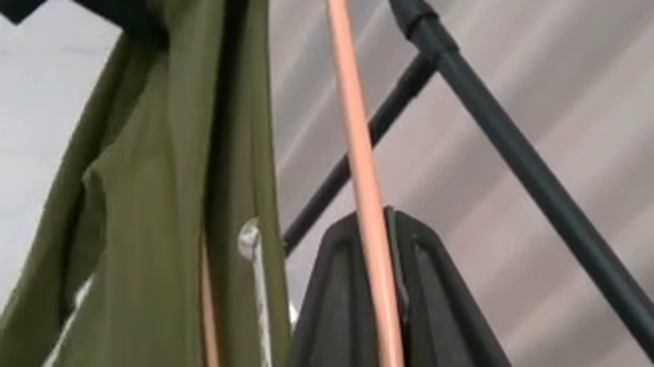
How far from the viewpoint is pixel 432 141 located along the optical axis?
140.0 cm

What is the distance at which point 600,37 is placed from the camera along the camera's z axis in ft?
3.773

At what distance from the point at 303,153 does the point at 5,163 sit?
77.1cm

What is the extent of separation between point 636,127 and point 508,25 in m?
0.332

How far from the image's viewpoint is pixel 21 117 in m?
1.802

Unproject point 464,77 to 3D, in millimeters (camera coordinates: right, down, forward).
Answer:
(121, -92, 581)

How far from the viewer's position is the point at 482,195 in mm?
1358

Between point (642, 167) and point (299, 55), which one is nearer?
point (642, 167)

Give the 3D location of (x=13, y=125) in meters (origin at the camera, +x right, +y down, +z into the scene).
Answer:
(-0.852, -0.156, 1.760)

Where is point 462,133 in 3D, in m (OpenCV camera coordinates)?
(0.277, -0.100, 1.341)

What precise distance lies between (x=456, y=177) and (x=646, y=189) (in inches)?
15.60

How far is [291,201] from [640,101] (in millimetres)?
944

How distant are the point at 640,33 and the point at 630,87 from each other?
0.291 feet

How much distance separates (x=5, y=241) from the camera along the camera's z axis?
149.7cm

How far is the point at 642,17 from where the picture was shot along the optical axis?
1.099 metres

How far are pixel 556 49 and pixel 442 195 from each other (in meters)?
0.374

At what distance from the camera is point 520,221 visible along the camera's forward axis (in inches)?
50.00

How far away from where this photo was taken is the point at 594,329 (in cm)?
112.8

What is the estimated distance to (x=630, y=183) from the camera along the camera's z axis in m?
1.098
